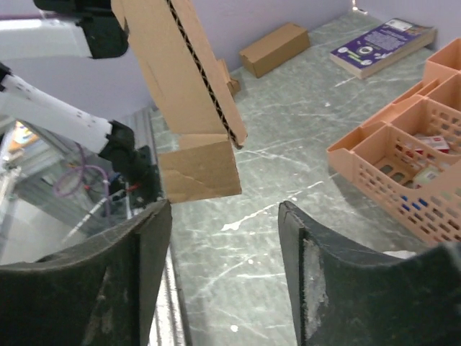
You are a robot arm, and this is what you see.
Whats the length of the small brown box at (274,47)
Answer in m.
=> 0.198 m or so.
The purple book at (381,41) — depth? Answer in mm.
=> Somewhere near 695 mm.
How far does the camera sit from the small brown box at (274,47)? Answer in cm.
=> That's 78.6 cm.
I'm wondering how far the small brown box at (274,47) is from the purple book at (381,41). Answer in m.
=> Roughly 0.271 m.
